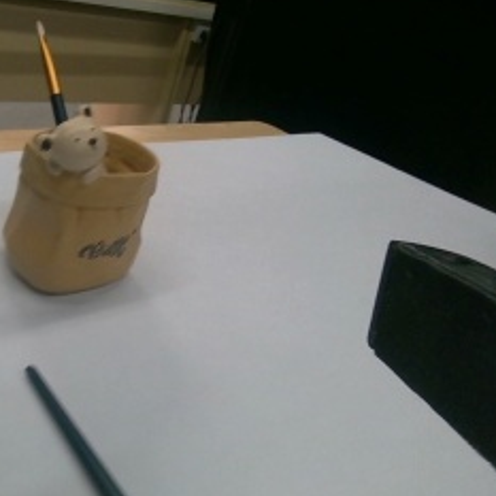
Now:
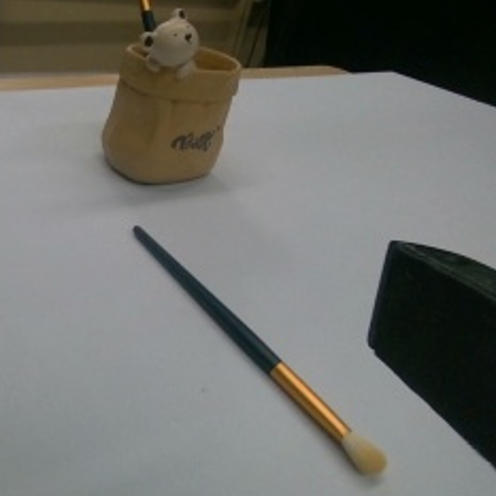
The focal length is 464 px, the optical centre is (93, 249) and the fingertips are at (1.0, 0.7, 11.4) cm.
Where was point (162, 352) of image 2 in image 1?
out of view
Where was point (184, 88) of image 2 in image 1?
[91, 194]
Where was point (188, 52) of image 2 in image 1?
[93, 157]
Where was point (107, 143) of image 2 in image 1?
[9, 243]
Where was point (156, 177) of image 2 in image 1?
[63, 287]
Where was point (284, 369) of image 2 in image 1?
out of view
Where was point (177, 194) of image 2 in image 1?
[87, 307]
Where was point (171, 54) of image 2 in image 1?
[73, 159]
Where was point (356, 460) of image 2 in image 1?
out of view
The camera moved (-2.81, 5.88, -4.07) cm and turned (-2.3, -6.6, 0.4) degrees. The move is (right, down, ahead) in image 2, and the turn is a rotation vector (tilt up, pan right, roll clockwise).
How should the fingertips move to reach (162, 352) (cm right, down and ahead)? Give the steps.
In image 1: out of view, so can't triangulate
Estimated depth ≈ 19.6 cm
Right of the camera = (x - centre x) · depth / focal length = (162 - 93) · 19.6 / 464 = 2.9 cm
Down from the camera = (y - centre y) · depth / focal length = (352 - 249) · 19.6 / 464 = 4.4 cm
From the fingertips = (right, down, depth) - fingertips = (2.9, 4.4, 19.6) - (1.0, 0.7, 11.4) = (1.9, 3.7, 8.2) cm
Between the fingers? no
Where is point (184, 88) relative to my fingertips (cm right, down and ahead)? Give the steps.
In image 1: (91, 194)
Lens distortion: small
Without the rotation = (91, 194) rotated by (2.3, 6.6, -0.4) degrees = (144, 174)
Parallax in y = 174 - 88 = 86 px
Pixels from centre = 174 - 249 = -75 px
Depth = (focal length · move down - pixels from centre · move ahead) / parallax = (464 · 5.88 - (-75) · (-4.07)) / 86 = (2728.32 - 305.25) / 86 = 2423.07 / 86 = 28.2 cm
Right of the camera = (x - centre x) · depth / focal length = (184 - 93) · 28.2 / 464 = 5.5 cm
Down from the camera = (y - centre y) · depth / focal length = (88 - 249) · 28.2 / 464 = -9.8 cm
From the fingertips = (right, down, depth) - fingertips = (5.5, -9.8, 28.2) - (1.0, 0.7, 11.4) = (4.5, -10.5, 16.8) cm
Between the fingers? no
